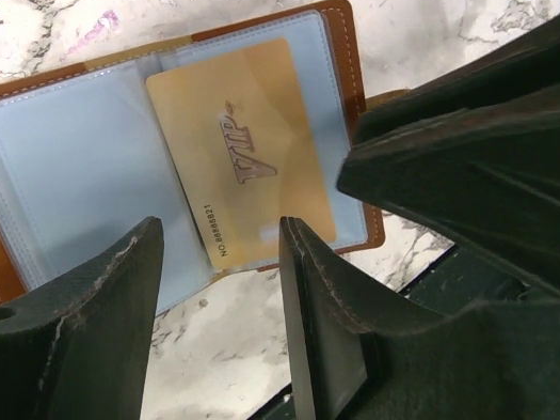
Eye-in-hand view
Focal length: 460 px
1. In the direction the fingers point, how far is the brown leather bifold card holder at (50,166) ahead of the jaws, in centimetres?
Roughly 1.8 cm.
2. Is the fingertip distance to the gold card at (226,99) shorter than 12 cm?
Yep.
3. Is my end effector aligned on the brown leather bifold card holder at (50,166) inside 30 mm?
Nope.
